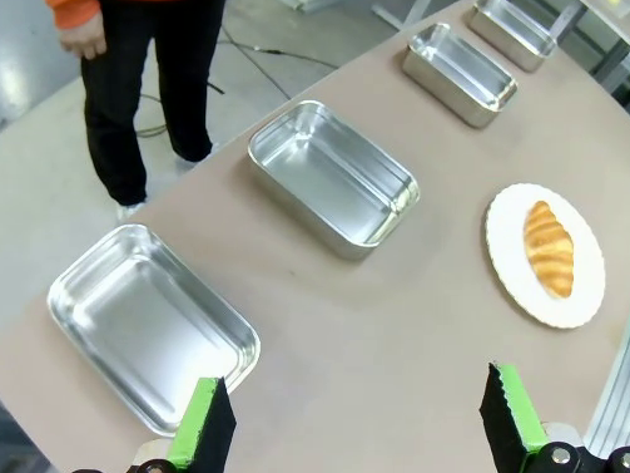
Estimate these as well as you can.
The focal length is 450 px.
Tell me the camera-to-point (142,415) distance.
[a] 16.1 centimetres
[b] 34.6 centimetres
[b]
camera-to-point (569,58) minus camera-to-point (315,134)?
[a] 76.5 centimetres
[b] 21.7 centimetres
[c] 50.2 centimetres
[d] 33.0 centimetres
[d]
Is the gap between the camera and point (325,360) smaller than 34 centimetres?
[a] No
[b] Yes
[a]
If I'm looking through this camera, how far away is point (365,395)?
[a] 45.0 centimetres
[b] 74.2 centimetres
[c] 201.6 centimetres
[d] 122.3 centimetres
[a]
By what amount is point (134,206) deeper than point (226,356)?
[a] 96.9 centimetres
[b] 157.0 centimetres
[a]
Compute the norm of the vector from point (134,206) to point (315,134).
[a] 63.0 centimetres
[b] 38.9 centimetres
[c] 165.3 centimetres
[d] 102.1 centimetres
[d]
